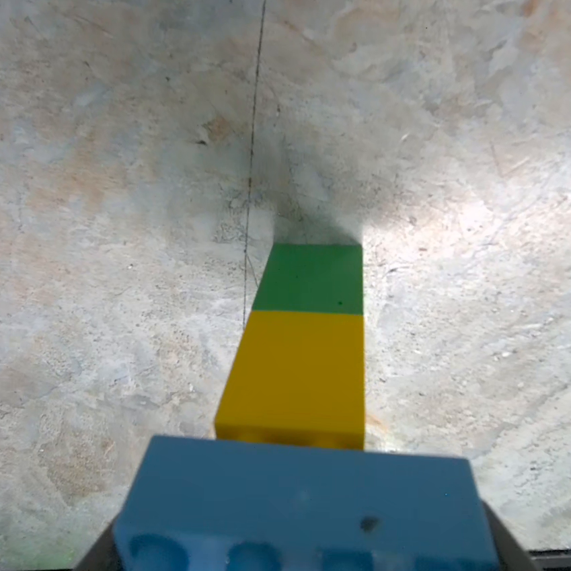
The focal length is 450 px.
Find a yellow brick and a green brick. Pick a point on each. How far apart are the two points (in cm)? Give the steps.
Yellow brick: pixel (294, 388), depth ~ 10.0 cm
Green brick: pixel (313, 279), depth ~ 13.6 cm
Gap across the image ~ 2.2 cm
Depth gap = 13.6 - 10.0 = 3.6 cm
Total distance = sqrt(gap across the image**2 + depth gap**2) = sqrt(2.2**2 + 3.6**2) = 4.2 cm
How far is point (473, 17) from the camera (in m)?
0.119
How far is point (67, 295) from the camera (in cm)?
18.0
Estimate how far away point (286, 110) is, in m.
0.136
